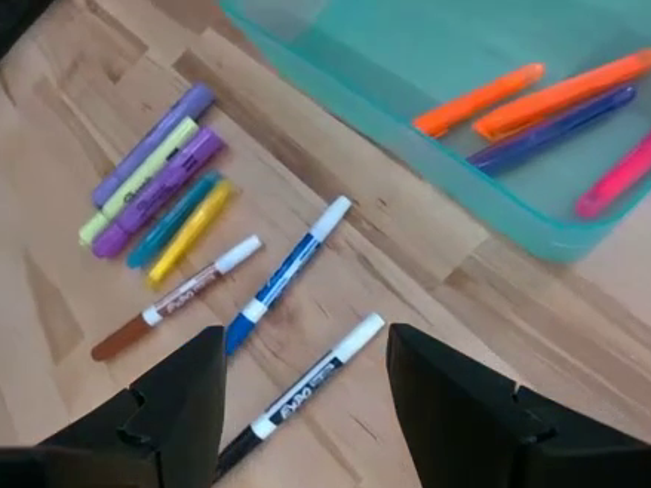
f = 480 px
The horizontal and vertical correction to target the teal bin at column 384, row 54 is 6.4 cm right and 7.2 cm up.
The blue marker at column 243, row 325 sits 17.0 cm from the gripper's fingertips.
For the brown marker at column 206, row 276 versus the black marker at column 285, row 407, the item nearer the tool tip is the black marker.
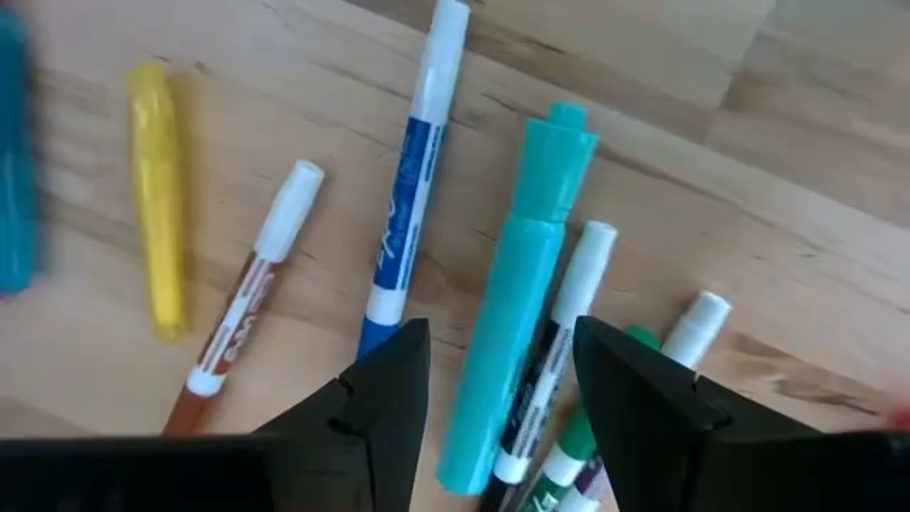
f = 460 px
The horizontal and vertical correction to target the teal marker at column 558, row 154 is 1.2 cm right and 3.9 cm up.
The orange marker at column 292, row 205 sits 7.2 cm from the gripper's fingertips.
